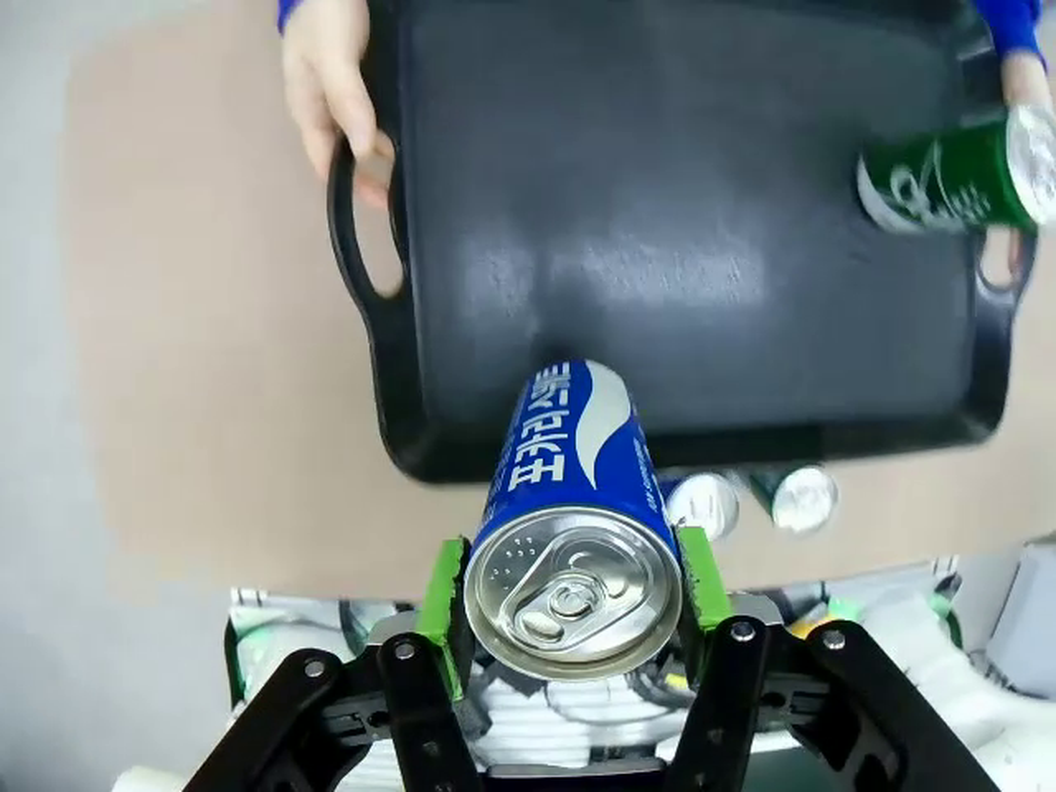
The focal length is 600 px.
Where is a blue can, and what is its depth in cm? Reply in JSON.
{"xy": [573, 578], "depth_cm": 12.7}
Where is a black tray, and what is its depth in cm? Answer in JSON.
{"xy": [624, 185], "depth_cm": 31.0}
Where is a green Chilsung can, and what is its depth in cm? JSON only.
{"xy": [984, 174], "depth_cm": 18.9}
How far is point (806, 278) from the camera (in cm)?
31.7
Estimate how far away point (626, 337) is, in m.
0.33
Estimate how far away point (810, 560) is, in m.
0.55
